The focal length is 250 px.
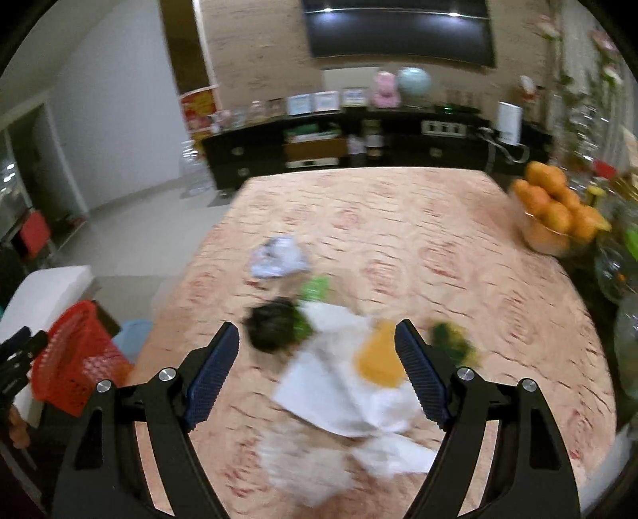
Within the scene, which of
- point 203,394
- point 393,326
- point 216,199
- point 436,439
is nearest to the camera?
point 203,394

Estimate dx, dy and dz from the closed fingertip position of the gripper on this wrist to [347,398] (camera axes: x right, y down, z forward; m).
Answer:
(0.025, 0.081, 0.061)

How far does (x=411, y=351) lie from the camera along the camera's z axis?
93 millimetres

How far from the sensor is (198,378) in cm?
7.2

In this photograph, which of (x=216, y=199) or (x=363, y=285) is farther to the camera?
(x=216, y=199)

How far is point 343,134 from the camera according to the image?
1.266 meters

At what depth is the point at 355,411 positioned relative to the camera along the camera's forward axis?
0.595 feet

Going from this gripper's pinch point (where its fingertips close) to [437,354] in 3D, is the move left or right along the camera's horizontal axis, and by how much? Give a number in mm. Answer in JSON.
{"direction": "right", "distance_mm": 45}

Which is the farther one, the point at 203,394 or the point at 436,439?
the point at 436,439

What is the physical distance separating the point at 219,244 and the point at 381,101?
45.35 inches

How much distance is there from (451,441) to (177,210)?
6.289ft

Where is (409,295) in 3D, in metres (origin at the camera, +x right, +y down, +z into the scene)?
(0.112, 0.039, 0.281)

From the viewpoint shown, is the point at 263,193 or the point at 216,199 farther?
the point at 216,199

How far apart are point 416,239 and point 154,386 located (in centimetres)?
36.7

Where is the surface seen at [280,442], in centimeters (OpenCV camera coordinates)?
(-3.2, 16.2, 17.7)

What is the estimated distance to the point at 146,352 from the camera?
0.855 feet

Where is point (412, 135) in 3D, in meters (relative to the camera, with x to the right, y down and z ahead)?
(0.485, -0.646, 1.067)

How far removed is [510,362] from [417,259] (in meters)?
0.189

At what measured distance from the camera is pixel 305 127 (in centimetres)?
125.1

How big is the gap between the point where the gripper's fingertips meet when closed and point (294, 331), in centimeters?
11.2

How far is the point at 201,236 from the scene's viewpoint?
1235 millimetres

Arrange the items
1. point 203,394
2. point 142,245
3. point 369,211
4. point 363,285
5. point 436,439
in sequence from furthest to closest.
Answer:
point 142,245, point 369,211, point 363,285, point 436,439, point 203,394

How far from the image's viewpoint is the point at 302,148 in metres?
1.296

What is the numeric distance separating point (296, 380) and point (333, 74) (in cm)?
169.8

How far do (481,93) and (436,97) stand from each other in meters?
0.373

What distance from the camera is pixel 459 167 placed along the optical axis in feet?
3.604

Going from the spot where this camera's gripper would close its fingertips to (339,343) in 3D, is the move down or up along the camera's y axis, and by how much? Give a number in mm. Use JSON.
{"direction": "down", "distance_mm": 31}
